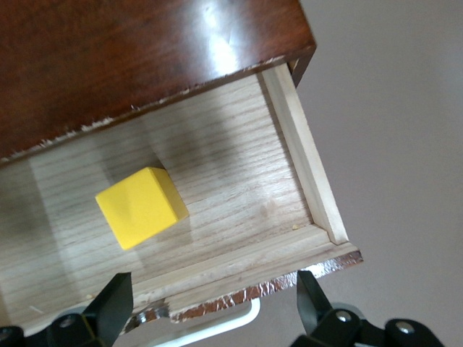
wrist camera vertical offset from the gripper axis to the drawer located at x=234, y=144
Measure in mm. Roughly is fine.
76 up

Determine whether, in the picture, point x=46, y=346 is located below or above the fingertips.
below

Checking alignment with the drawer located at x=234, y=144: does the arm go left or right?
right

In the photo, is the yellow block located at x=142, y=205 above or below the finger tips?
above

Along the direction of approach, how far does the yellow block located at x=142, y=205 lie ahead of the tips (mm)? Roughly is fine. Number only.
56

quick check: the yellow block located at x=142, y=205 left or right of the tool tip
left

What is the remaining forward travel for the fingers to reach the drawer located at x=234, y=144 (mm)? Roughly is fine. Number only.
108

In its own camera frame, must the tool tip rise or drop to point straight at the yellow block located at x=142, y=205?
up

